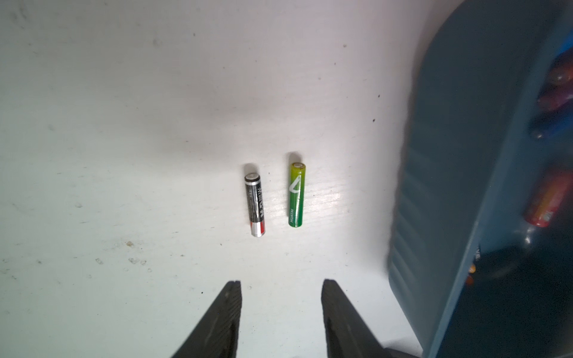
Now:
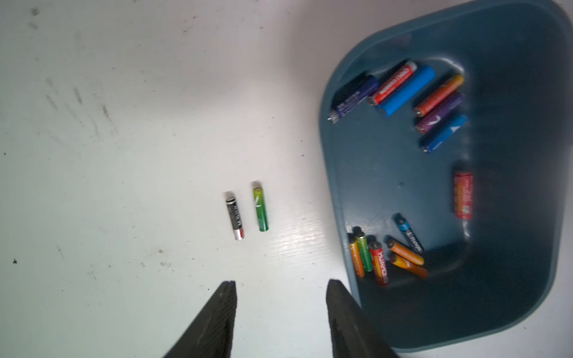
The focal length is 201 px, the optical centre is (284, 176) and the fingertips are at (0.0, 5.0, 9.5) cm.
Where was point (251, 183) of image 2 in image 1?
[287, 155]
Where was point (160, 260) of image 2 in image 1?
[128, 256]
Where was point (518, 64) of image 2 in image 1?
out of view
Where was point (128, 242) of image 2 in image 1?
[71, 229]
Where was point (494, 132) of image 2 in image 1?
out of view
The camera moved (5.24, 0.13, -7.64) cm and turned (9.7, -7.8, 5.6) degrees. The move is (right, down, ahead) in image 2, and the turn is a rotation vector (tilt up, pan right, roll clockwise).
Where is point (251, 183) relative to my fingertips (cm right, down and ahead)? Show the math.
Same point in image 1: (287, 155)
Lens distortion: small
Corrected for the turn = (287, 155) rotated by (-9.7, 7.8, -5.6) degrees = (314, 188)
Shift in x = 314 − 251 = 63 px
Pixels from centre = 314 − 284 = 30 px
Depth = (focal length × move right − pixels from centre × move ahead) / shift = (201 × 5.24 − 30 × (-7.64)) / 63 = (1053.24 − (-229.2)) / 63 = 1282.44 / 63 = 20.4 cm
Right of the camera = (x − centre x) × depth / focal length = (251 − 284) × 20.4 / 201 = -3.3 cm
Down from the camera = (y − centre y) × depth / focal length = (183 − 176) × 20.4 / 201 = 0.7 cm
Offset = (right, down, depth) − fingertips = (-3.3, 0.7, 20.4) − (0.0, 5.0, 9.5) = (-3.3, -4.3, 10.9) cm
Is that point where the fingertips would close? no
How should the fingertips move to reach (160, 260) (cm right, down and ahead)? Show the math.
Same point in image 1: (128, 256)
Lens distortion: small
Corrected for the turn = (128, 256) rotated by (-9.7, 7.8, -5.6) degrees = (166, 303)
Shift in y = 303 − 260 = 43 px
Pixels from centre = 303 − 176 = 127 px
Depth = (focal length × move down − pixels from centre × move ahead) / shift = (201 × 0.13 − 127 × (-7.64)) / 43 = (26.13 − (-970.28)) / 43 = 996.41 / 43 = 23.2 cm
Right of the camera ≈ -14.4 cm
Down from the camera ≈ 9.1 cm
Offset = (right, down, depth) − fingertips = (-14.4, 9.1, 23.2) − (0.0, 5.0, 9.5) = (-14.4, 4.1, 13.7) cm
Is that point where the fingertips would close? no
